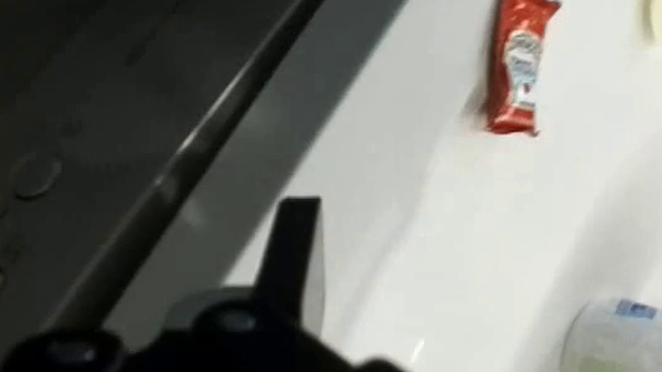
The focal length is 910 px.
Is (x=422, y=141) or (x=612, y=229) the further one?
(x=612, y=229)

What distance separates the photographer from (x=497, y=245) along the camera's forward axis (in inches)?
16.61

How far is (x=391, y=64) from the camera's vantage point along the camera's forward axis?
0.34 metres

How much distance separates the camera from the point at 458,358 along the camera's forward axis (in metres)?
0.42

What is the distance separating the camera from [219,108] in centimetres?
34.3

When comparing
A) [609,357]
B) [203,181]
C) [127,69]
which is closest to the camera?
[203,181]

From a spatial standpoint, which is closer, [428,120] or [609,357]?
[428,120]

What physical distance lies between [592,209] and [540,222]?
0.164 feet

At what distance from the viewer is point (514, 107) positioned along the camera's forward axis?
0.38 m

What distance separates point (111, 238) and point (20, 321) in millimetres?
40

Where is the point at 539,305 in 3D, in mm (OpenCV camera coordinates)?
(107, 61, 465)

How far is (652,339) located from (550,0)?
19.4cm

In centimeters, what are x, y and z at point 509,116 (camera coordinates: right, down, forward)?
(7.5, -2.9, 37.8)

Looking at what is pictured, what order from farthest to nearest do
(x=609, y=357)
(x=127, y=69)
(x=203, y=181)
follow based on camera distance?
1. (x=609, y=357)
2. (x=127, y=69)
3. (x=203, y=181)

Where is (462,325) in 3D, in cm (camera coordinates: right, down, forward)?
(6.0, 6.3, 41.8)

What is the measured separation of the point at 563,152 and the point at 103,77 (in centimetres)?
21.7

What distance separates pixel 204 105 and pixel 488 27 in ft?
0.39

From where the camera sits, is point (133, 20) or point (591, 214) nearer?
point (133, 20)

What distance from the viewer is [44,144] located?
0.36 m

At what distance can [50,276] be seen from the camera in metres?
0.33

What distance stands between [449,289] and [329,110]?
12.0 centimetres

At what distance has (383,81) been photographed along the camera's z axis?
0.34m

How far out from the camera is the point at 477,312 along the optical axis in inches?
16.76
